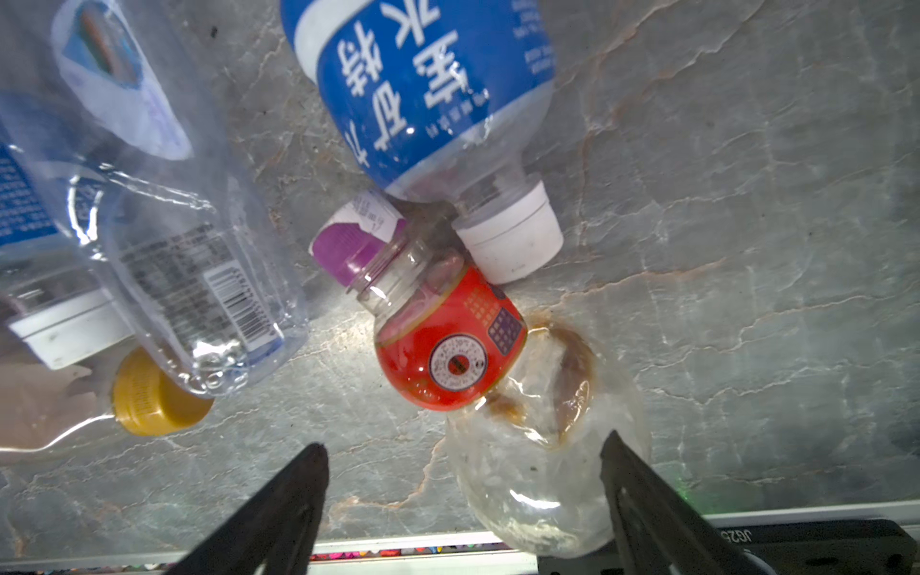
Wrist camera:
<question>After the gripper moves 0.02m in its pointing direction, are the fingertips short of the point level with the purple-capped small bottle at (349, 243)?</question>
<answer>Yes</answer>
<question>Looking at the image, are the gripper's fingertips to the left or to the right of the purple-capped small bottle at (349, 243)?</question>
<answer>Right</answer>
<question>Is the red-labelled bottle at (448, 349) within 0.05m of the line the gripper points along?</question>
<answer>Yes</answer>
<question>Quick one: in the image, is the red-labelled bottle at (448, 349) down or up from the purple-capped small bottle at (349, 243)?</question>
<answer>Down</answer>
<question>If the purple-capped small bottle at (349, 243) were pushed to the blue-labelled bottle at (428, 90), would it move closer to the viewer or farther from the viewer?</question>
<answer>Closer</answer>
